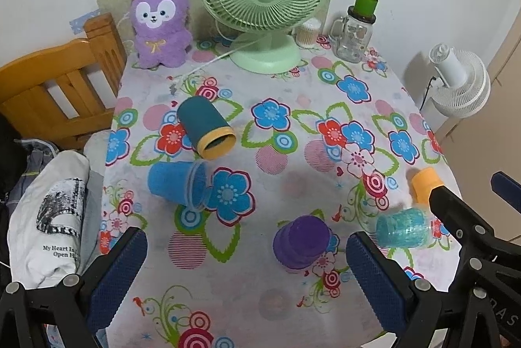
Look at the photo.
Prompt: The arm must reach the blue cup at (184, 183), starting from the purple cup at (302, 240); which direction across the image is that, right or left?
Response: Left

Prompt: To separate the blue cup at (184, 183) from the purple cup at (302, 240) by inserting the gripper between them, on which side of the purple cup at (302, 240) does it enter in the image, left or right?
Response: Left

